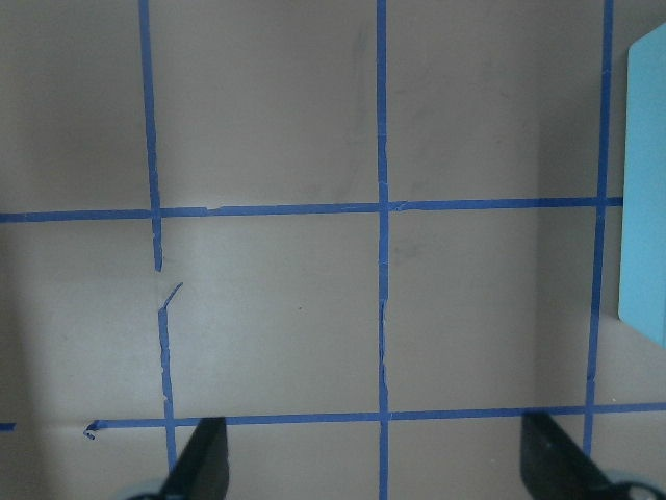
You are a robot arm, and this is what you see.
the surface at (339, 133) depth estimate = 510 mm
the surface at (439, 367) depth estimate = 547 mm
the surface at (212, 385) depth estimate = 544 mm
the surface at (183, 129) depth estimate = 506 mm
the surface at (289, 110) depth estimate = 506 mm
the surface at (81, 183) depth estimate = 511 mm
